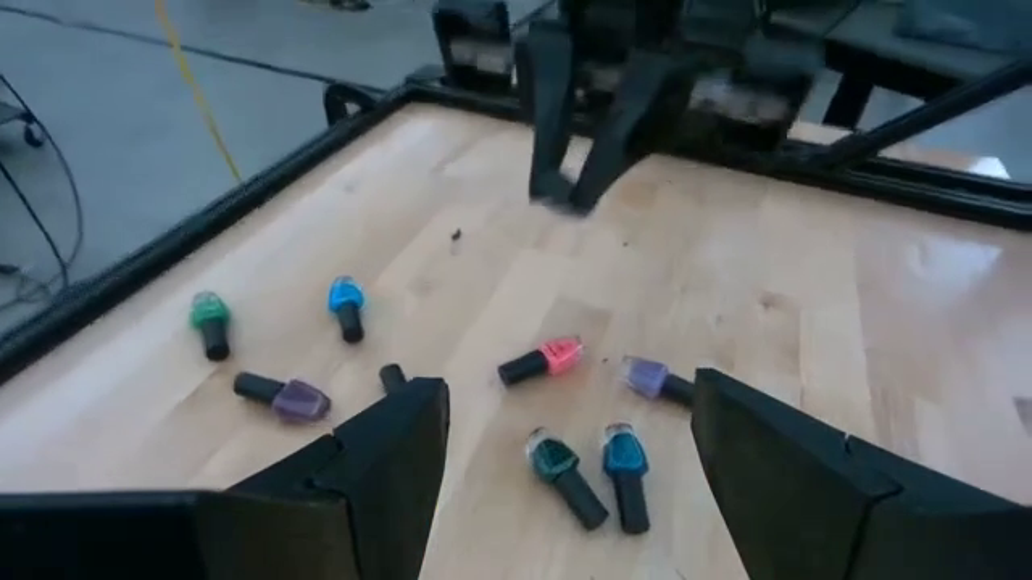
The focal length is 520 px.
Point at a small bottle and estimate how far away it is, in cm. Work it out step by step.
Location: (557, 355)
Edges: (503, 383), (581, 344)
Span in the image = sqrt((581 - 503)^2 + (383 - 344)^2) = 87 px
True span: about 6.0 cm
Depth = focal length * true span / span in the image = 520 * 6.0 / 87 = 35.9 cm
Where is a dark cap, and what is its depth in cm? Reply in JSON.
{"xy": [255, 387], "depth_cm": 32.3}
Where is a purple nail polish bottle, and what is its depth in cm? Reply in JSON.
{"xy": [299, 403], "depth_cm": 31.6}
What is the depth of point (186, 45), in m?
3.201
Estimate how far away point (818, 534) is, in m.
0.067
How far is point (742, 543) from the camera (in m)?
0.086
